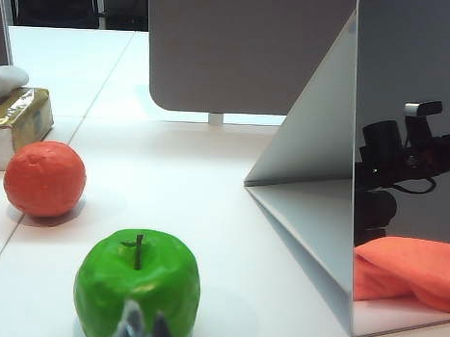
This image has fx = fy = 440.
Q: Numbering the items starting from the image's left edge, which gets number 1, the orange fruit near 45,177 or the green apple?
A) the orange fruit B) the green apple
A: A)
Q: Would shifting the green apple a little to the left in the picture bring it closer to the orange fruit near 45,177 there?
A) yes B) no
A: A)
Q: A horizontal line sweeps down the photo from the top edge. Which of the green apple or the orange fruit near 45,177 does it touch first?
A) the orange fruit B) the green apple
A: A)
